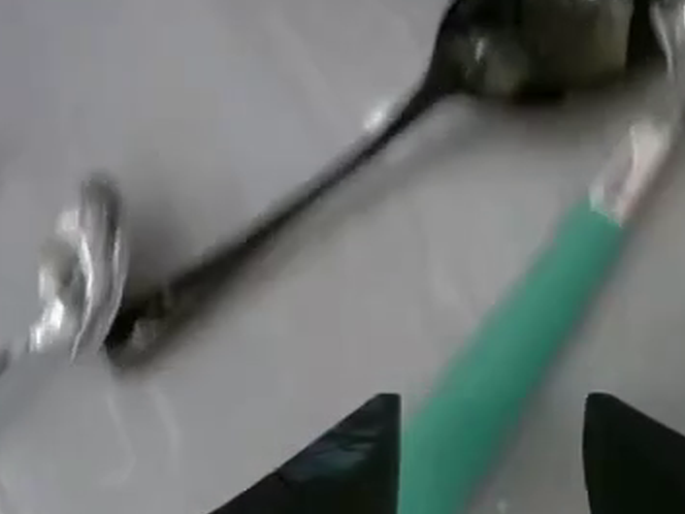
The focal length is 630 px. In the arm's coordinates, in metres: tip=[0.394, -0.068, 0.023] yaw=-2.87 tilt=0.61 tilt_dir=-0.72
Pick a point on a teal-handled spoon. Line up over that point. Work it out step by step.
Teal-handled spoon: at (495, 385)
Going straight down, the gripper lands at: (526, 424)
Gap right in the image ~ -0.005 m
Gap up in the image ~ 0.009 m
Image right, in the arm's axes = (cos(yaw), sin(yaw)) = (cos(-2.87), sin(-2.87)) = (-0.963, -0.268)
Image up, in the arm's axes = (-sin(yaw), cos(yaw)) = (0.268, -0.963)
Move = gap right * image right + gap up * image up = -0.005 * (-0.963, -0.268) + 0.009 * (0.268, -0.963) = (0.007, -0.007) m
Goal = tip + move = (0.394, -0.068) + (0.007, -0.007) = (0.401, -0.075) m
Distance to move = sqrt(0.007**2 + (-0.007)**2) = 0.010 m
Lined up to begin with (within 0.02 m)? 0.010 < 0.02, so yes
